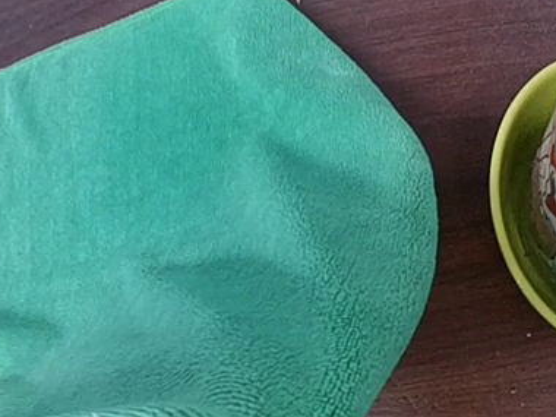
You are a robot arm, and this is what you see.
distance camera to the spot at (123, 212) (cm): 24.8
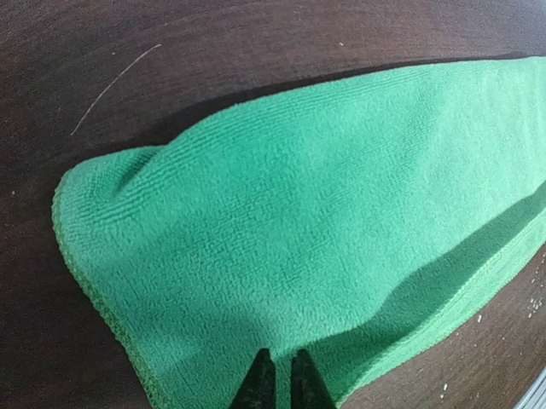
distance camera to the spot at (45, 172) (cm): 9.1
